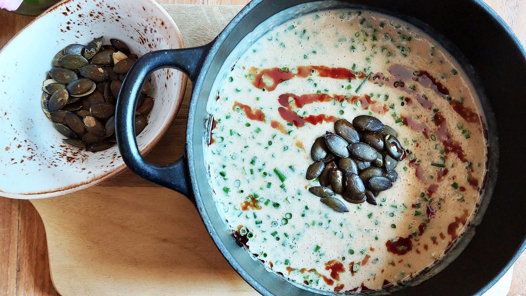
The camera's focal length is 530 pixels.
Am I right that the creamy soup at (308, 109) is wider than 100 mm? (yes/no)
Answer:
yes
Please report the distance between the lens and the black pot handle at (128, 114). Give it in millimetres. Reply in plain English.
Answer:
217 mm from the camera.
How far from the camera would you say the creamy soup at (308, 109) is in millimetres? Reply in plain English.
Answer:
The creamy soup at (308, 109) sits about 270 mm away.
